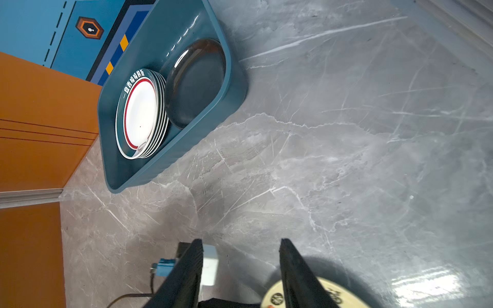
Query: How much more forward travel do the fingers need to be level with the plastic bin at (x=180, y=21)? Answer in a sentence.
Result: Ignoring sideways offset, the plastic bin at (x=180, y=21) is ahead of the fingertips along the gripper's axis by 0.348 metres.
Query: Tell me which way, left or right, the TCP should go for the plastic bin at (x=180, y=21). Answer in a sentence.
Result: To bring the tool in line with the plastic bin at (x=180, y=21), nudge it left.
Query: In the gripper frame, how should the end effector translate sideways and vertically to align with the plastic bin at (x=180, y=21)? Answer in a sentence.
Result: The in-plane displacement from the gripper axis to the plastic bin at (x=180, y=21) amounts to 0.113 metres to the left and 0.144 metres up.
